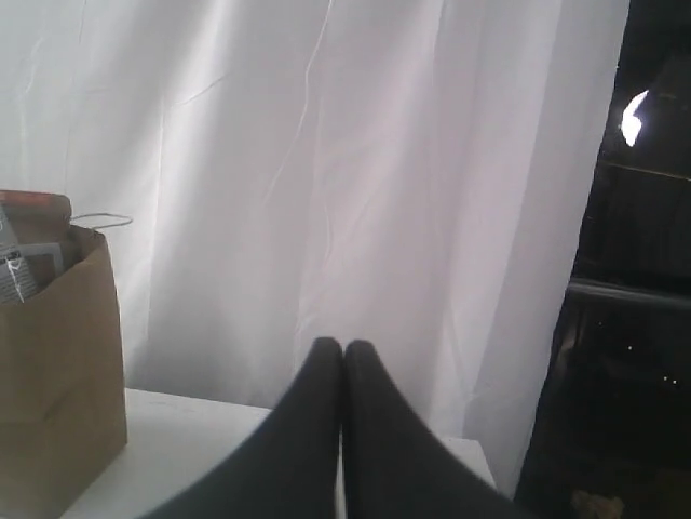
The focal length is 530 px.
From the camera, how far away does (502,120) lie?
31.19 inches

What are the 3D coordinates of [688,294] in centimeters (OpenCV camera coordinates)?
(86.0, 14.4, 134.4)

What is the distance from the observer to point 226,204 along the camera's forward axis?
841mm

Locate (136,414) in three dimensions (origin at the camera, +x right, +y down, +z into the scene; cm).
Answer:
(-29.3, 25.0, 75.8)

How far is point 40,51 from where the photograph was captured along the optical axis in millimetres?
817

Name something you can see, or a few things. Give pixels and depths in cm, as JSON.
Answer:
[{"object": "bag", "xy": [54, 378], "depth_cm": 51.1}]

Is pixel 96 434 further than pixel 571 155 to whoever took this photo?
No

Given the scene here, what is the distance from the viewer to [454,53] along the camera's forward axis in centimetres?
78.0

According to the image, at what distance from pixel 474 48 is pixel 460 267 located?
32.8 cm

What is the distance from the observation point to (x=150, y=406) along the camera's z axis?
78.5cm

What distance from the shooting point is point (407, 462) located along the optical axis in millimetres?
72

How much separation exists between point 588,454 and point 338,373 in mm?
1971

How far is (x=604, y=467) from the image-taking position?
1.770 meters

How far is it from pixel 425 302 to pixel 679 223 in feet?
2.762

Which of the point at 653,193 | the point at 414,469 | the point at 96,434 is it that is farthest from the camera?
the point at 653,193

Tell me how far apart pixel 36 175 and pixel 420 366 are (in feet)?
2.249

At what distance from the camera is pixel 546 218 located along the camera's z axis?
0.816m

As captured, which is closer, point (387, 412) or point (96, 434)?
point (387, 412)
